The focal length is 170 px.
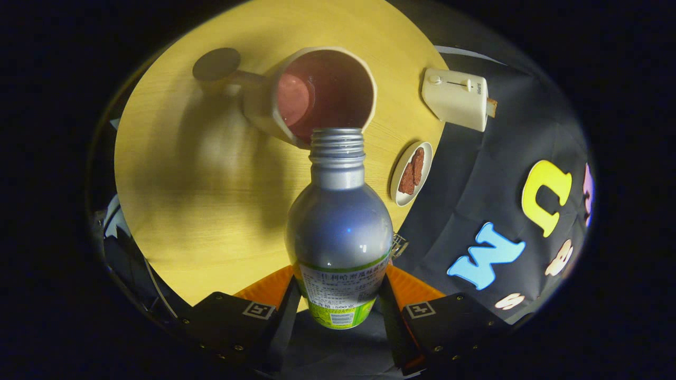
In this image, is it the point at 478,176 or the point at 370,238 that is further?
the point at 478,176

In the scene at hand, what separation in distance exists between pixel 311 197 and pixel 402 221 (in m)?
0.618

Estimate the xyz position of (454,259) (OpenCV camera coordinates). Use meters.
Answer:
(0.508, 0.325, 0.609)

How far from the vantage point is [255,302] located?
0.068 meters

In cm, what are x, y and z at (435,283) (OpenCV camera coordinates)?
(46.2, 48.9, 65.7)

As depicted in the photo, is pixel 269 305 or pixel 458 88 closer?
pixel 269 305

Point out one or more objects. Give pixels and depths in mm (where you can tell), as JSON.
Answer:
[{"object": "dark round coaster", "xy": [217, 63]}, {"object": "cream toaster", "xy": [457, 97], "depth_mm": 290}]

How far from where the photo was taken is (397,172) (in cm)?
40.2

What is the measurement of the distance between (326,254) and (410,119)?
0.428 metres

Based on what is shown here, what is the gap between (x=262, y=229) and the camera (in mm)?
240

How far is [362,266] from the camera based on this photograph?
7.8 cm

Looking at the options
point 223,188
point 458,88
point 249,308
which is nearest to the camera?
point 249,308

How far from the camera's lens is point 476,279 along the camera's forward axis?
1.725 feet

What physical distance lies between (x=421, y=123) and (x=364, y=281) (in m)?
0.486

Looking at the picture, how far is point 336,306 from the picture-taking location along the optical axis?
0.306 ft

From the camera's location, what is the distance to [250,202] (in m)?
0.213

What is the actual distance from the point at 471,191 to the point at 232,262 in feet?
2.634

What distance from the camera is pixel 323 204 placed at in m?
0.078
